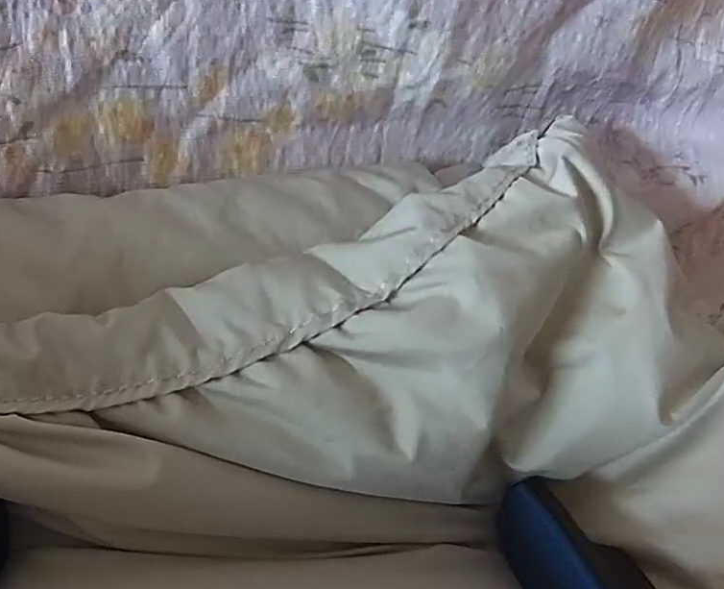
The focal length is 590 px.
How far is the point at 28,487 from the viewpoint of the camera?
8.6cm

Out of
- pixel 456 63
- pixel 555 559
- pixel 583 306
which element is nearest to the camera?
pixel 555 559

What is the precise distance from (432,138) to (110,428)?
0.340 feet

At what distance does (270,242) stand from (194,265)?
1.8 cm

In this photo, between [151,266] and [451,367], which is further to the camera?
[151,266]

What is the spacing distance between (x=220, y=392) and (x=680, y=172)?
15.0 centimetres

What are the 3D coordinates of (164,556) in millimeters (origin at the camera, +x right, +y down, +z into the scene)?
(-38, 53, 105)

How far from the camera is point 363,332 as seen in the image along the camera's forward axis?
109 mm

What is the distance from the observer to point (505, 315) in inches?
4.09

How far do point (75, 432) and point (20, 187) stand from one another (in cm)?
6.8

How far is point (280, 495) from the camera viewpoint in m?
0.10

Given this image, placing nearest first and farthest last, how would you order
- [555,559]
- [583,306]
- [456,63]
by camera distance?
[555,559], [583,306], [456,63]

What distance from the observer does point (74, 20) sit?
0.11 metres

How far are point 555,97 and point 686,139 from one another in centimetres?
5.0

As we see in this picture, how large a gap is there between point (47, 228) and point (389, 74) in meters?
0.09

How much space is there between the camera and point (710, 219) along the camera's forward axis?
0.17 meters

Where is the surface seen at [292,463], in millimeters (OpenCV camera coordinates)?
(-12, 30, 103)

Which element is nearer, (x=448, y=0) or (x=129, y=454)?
(x=129, y=454)

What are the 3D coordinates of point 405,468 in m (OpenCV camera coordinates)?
(0.009, 0.032, 0.106)

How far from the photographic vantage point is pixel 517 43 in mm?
136

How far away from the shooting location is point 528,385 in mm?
109

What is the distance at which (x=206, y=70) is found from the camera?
12.4 centimetres

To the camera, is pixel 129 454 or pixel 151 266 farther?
pixel 151 266
